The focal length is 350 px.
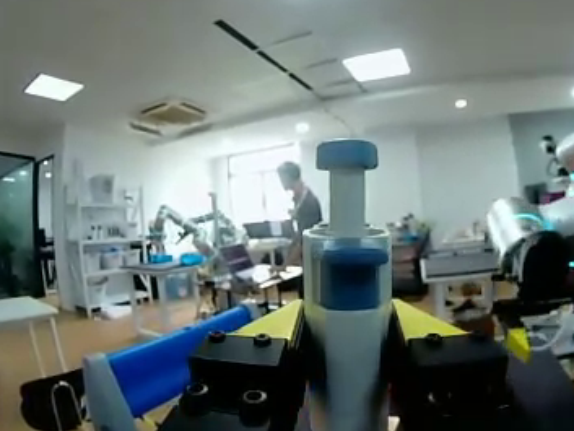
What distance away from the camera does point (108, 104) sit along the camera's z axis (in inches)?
146.28

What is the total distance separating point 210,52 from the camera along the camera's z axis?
9.165 ft

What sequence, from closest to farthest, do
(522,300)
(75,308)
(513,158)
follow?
(522,300), (75,308), (513,158)

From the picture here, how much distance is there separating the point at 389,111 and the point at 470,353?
15.856 ft

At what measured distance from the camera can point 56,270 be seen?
166.25 inches

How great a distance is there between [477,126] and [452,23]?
9.693 feet

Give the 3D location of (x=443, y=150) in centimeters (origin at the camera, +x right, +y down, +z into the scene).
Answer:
(246.7, -101.1, 502.3)

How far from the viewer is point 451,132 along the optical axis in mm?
4962

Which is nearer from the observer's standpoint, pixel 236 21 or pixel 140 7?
pixel 140 7

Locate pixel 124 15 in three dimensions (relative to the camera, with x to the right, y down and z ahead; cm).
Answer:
(-126.5, -138.7, 202.3)

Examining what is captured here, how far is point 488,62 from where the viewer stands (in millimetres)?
3028

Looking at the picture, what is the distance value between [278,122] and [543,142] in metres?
3.564

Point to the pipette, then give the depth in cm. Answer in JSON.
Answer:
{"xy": [348, 353], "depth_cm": 8.6}

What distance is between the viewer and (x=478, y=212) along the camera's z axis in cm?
478.8

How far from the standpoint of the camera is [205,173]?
6.515m

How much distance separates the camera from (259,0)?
2089mm

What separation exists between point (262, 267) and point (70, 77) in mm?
2682

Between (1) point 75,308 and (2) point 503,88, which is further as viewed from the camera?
(1) point 75,308
